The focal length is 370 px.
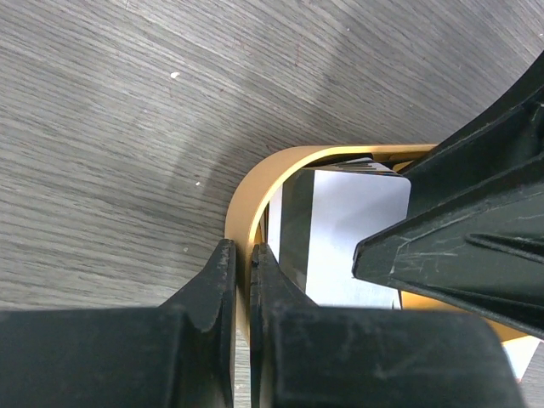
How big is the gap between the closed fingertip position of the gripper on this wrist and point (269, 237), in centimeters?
1.7

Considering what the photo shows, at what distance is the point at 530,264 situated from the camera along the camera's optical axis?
114 millimetres

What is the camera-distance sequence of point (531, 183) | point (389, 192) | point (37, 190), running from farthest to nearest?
point (389, 192), point (37, 190), point (531, 183)

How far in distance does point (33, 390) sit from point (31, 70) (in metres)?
0.13

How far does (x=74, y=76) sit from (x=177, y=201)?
2.41 inches

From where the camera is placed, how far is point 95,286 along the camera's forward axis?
5.77 inches

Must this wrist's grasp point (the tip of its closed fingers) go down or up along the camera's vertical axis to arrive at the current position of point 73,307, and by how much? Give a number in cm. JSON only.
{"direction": "down", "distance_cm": 2.3}

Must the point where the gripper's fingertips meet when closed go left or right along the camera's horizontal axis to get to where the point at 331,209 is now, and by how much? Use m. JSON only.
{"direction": "right", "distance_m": 0.036}

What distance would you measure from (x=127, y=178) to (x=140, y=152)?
0.01 meters

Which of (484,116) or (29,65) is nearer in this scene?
(29,65)

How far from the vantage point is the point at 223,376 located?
0.203 ft

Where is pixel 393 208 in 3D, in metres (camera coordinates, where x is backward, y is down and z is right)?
(-0.152, 0.002, 0.049)

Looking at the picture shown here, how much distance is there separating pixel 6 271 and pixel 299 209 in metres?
0.12

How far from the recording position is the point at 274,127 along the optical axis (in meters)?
0.17

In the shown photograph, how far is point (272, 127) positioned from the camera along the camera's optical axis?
17.0cm

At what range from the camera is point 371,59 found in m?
0.19

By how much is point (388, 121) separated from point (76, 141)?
0.15m

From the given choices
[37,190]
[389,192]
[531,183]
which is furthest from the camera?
[389,192]

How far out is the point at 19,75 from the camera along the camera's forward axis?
11.9 cm

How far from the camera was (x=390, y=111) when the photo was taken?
0.20 meters

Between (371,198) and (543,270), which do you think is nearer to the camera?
(543,270)

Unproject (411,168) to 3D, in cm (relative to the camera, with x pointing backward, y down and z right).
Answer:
(-15.1, -1.4, 5.6)

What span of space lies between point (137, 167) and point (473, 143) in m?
0.13

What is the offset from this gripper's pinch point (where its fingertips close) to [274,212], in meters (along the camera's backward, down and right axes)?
(-0.010, -0.015, 0.013)

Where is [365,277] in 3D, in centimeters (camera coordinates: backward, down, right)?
(-12.6, 2.5, 3.1)

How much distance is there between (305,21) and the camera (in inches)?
6.56

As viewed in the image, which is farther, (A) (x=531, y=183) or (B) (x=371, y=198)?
(B) (x=371, y=198)
